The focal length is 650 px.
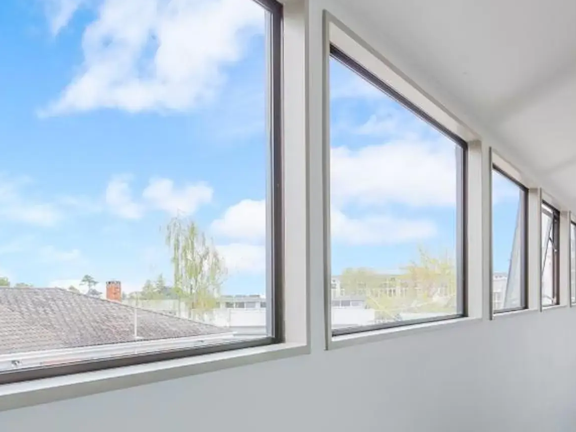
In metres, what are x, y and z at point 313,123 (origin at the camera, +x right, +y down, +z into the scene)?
(0.06, -0.22, 1.71)

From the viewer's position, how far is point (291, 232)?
5.47 feet

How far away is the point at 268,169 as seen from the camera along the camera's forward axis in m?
1.72

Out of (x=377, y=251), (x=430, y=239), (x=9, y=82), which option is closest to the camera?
(x=9, y=82)

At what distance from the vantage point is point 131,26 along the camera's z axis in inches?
51.7

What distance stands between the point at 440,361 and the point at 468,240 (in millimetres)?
927

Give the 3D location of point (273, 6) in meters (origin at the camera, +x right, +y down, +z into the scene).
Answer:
(-0.04, -0.53, 1.78)

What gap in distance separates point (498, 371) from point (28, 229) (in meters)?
2.93

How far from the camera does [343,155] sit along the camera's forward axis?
209 cm

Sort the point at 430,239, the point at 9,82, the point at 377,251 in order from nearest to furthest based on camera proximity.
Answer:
the point at 9,82
the point at 377,251
the point at 430,239

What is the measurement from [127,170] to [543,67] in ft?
6.66

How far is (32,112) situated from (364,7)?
1.18 m

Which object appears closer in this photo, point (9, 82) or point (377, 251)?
point (9, 82)

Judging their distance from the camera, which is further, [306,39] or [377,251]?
[377,251]

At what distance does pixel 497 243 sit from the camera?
3796mm

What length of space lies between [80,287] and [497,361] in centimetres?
276

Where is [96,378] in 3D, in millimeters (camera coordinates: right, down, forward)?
(-320, 272, 1032)

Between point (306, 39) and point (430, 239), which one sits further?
point (430, 239)

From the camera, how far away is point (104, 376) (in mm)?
1052

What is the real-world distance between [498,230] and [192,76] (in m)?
2.83

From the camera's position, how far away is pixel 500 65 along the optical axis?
2.63 meters

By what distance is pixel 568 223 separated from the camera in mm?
6377

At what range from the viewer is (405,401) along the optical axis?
2145 mm
